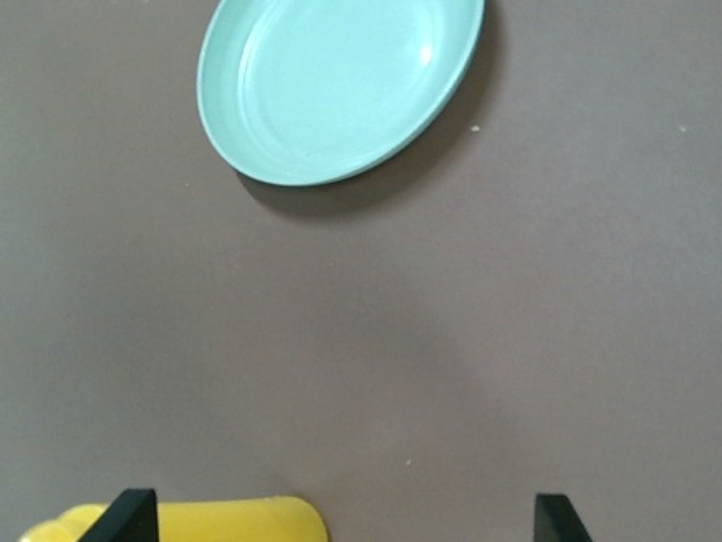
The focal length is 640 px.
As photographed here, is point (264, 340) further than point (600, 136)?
Yes

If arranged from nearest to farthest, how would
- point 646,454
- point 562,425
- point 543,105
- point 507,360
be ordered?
point 646,454, point 562,425, point 507,360, point 543,105

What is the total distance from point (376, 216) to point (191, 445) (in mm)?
177

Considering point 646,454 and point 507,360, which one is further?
point 507,360

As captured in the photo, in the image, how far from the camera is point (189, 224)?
0.439 metres

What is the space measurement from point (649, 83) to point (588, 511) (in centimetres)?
20.8

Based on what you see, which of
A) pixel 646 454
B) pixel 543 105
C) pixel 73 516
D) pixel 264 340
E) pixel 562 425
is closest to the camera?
pixel 73 516

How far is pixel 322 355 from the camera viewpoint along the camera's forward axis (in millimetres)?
363

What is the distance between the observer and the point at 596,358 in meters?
0.292

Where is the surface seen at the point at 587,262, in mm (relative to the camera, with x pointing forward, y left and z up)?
(306, -110, 4)

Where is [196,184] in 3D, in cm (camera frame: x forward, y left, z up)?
(44.6, 11.3, 5.9)

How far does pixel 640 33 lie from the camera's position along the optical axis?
0.323 metres

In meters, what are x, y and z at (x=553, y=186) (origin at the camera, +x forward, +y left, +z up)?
(0.324, -0.099, 0.043)

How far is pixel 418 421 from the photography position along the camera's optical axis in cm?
32.5

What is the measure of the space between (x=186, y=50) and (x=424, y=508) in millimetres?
372

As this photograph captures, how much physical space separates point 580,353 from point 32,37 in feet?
1.844

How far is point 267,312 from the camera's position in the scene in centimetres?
38.9

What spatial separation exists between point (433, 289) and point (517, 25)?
158 mm

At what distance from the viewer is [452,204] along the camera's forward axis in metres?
0.348

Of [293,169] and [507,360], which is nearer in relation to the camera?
[507,360]

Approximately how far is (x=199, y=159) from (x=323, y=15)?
0.424 ft

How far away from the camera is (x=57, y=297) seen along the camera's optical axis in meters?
0.484

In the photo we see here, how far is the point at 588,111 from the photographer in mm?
325
